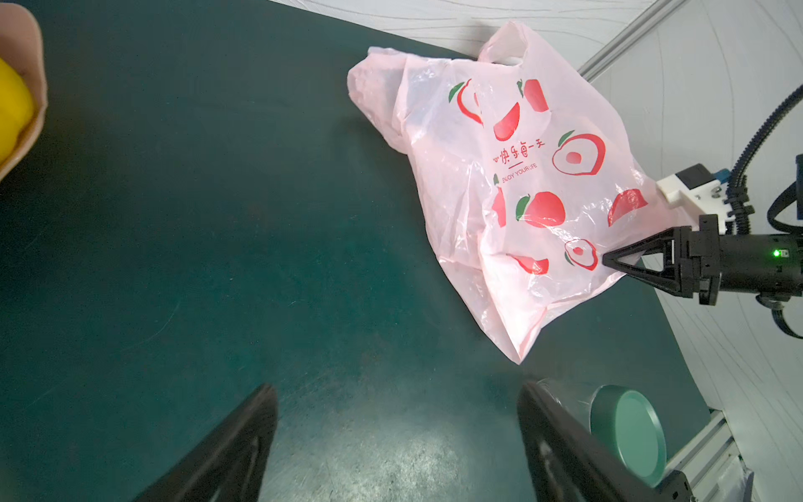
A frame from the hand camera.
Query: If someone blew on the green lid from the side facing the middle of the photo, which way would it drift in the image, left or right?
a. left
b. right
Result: b
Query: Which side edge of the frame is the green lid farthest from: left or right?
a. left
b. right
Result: a
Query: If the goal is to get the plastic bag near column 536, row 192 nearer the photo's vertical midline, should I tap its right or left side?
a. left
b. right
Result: b
